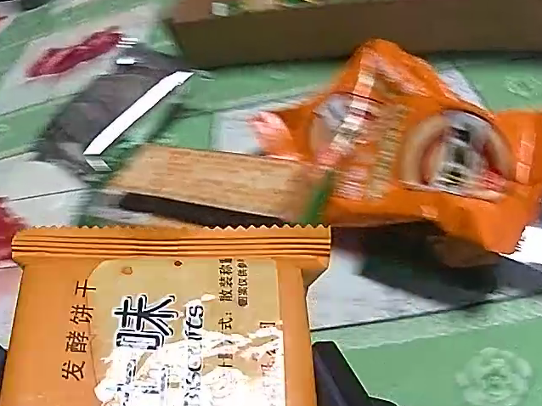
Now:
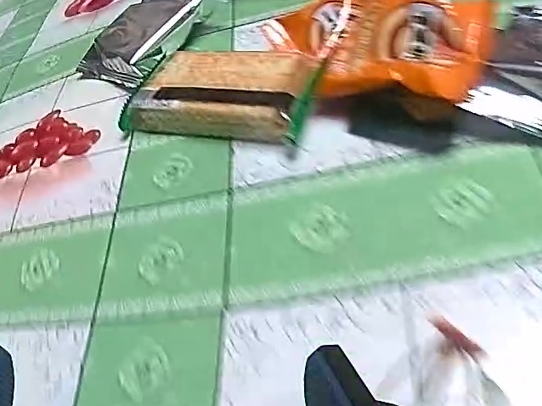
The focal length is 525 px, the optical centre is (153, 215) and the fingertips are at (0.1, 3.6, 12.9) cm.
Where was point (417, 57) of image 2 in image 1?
[454, 184]
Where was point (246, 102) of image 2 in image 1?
[230, 224]
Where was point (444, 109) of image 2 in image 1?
[484, 256]
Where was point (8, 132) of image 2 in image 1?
out of view
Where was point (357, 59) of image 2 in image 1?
[377, 181]
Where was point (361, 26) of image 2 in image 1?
[383, 136]
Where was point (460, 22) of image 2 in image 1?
[509, 140]
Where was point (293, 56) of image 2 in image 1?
[291, 166]
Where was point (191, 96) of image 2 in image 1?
[161, 209]
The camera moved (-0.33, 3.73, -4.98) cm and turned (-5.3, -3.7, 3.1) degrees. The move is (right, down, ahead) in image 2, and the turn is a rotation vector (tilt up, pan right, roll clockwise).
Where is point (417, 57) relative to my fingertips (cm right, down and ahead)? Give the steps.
Match in image 1: (454, 184)
Lens distortion: noticeable, but triangulation still works here
Without the rotation = (454, 184) rotated by (5.3, 3.7, -3.1) degrees = (501, 114)
Parallax in x = 501 - 417 = 84 px
Pixels from centre = 501 - 153 = 348 px
Depth = (focal length * move right - pixels from centre * move ahead) / parallax = (525 * (-0.33) - 348 * (-4.98)) / 84 = (-173.25 - (-1733.04)) / 84 = 1559.79 / 84 = 18.6 cm
Right of the camera: about 10.7 cm
Down from the camera: about -6.4 cm
Offset = (right, down, depth) - fingertips = (10.7, -6.4, 18.6) - (0.1, 3.6, 12.9) = (10.6, -10.0, 5.7) cm
Would closing now pinch that exact spot? no
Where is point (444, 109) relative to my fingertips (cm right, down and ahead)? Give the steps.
Match in image 1: (484, 256)
Lens distortion: noticeable, but triangulation still works here
Without the rotation = (484, 256) rotated by (5.3, 3.7, -3.1) degrees = (533, 188)
Parallax in x = 533 - 444 = 89 px
Pixels from centre = 533 - 153 = 380 px
Depth = (focal length * move right - pixels from centre * move ahead) / parallax = (525 * (-0.33) - 380 * (-4.98)) / 89 = (-173.25 - (-1892.4)) / 89 = 1719.15 / 89 = 19.3 cm
Right of the camera: about 12.3 cm
Down from the camera: about -4.5 cm
Offset = (right, down, depth) - fingertips = (12.3, -4.5, 19.3) - (0.1, 3.6, 12.9) = (12.2, -8.1, 6.4) cm
Would closing now pinch that exact spot? no
